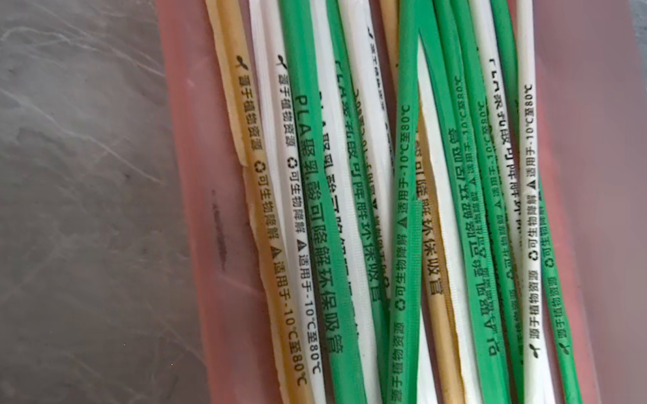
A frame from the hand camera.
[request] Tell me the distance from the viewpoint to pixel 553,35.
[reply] 216 mm
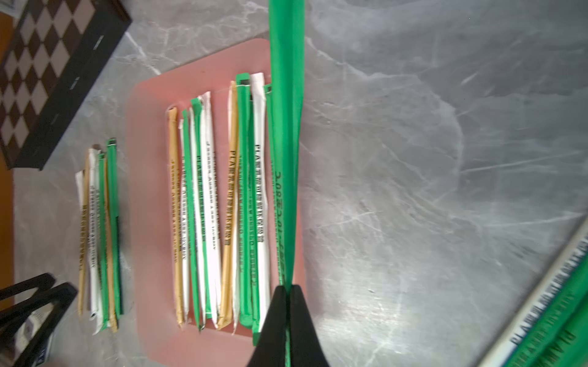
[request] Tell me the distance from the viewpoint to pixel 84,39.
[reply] 272 mm
